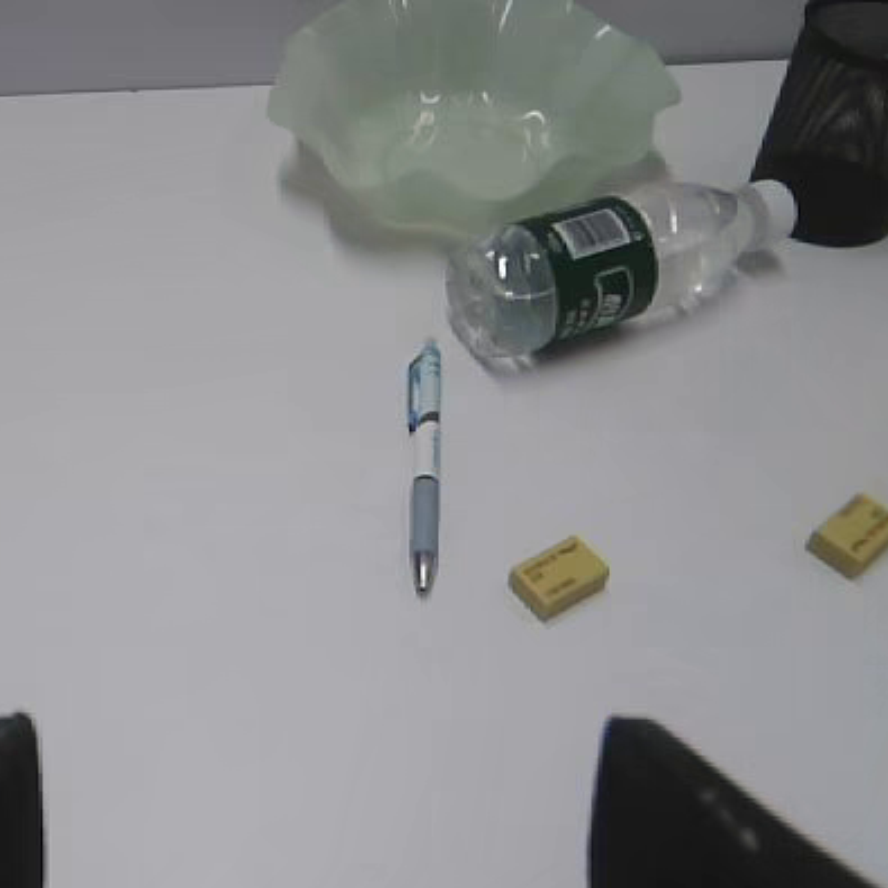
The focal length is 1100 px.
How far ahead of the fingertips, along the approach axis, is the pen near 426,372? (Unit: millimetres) Roughly 392 mm.
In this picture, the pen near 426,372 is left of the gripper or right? Right.
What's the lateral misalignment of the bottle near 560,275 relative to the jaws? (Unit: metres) 0.115 m to the right.
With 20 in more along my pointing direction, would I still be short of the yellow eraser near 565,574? No.
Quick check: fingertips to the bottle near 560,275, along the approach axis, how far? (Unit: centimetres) Roughly 38.8 cm.
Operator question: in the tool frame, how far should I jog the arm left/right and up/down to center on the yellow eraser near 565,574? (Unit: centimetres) 10.1 cm to the right and 10.6 cm down.
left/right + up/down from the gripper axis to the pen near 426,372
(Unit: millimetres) 58 mm to the right and 56 mm down.
